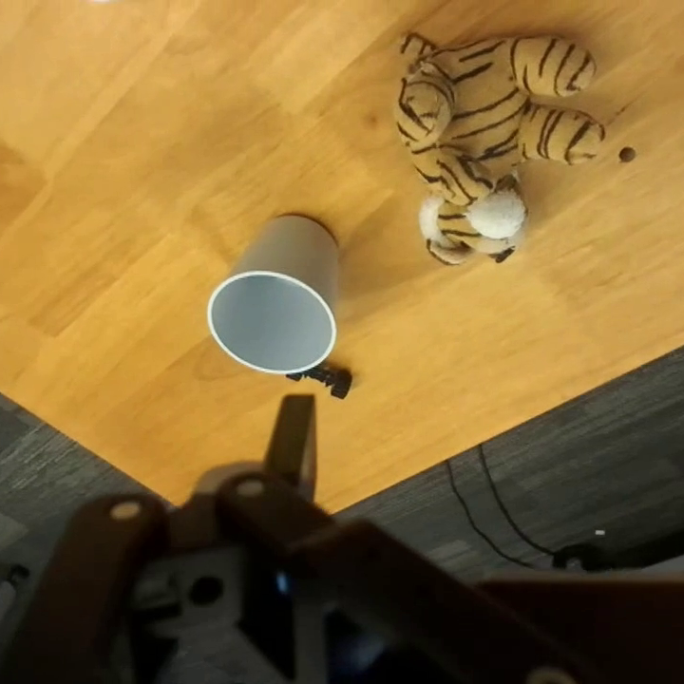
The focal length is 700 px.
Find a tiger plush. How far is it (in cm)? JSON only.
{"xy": [475, 126], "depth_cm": 35.4}
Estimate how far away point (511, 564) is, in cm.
197.1
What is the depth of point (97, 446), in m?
0.650
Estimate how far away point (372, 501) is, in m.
1.853
